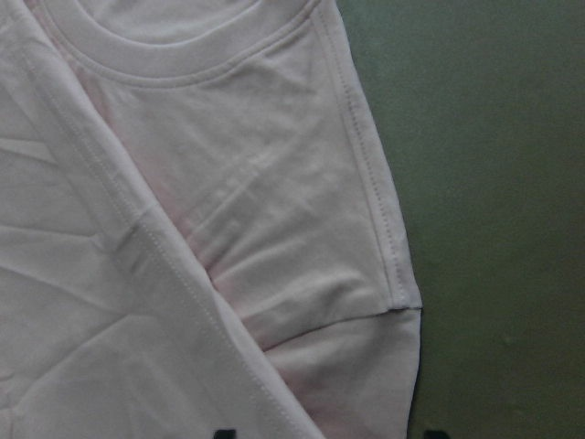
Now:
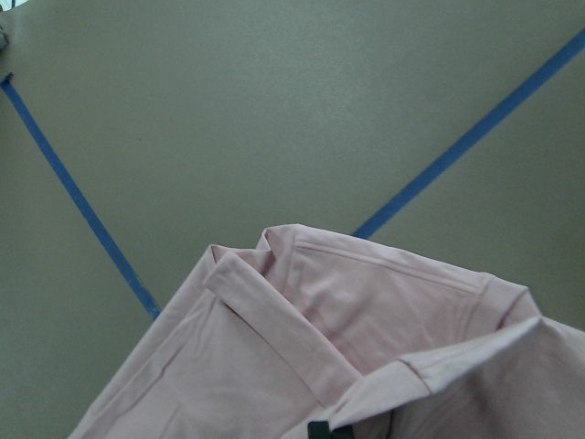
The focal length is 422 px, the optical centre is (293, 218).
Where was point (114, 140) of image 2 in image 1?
out of view
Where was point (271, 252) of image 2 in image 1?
out of view
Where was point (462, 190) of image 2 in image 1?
out of view
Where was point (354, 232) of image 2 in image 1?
out of view
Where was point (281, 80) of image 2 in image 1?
out of view
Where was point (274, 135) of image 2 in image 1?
out of view
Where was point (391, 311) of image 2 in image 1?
out of view
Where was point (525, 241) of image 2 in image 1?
out of view
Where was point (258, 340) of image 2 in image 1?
out of view
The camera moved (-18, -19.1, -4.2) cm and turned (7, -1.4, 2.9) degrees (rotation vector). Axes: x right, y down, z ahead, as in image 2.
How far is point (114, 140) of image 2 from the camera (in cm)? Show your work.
In image 1: out of view, so can't triangulate
Depth by eye ≈ 36.3 cm
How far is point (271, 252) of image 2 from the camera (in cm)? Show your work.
In image 1: out of view, so can't triangulate
Depth by eye ≈ 30.5 cm
